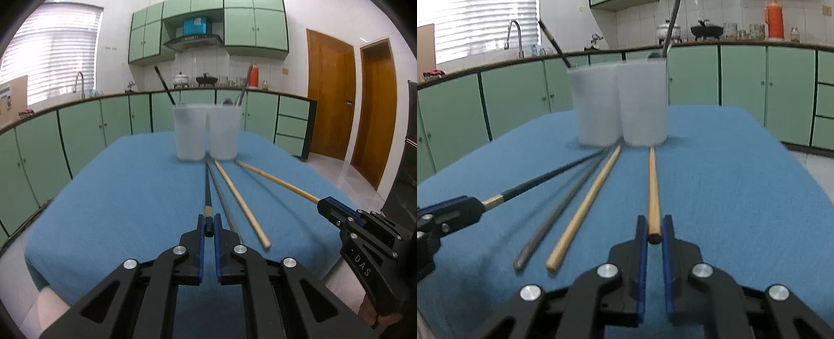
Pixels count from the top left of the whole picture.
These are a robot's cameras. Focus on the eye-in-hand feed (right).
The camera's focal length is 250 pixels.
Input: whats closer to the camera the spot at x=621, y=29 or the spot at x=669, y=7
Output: The spot at x=669, y=7.
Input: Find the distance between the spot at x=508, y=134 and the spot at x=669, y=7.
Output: 2.438 m.
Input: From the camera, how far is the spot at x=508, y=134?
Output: 0.537 m.
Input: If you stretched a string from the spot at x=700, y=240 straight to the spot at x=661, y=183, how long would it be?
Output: 0.094 m.
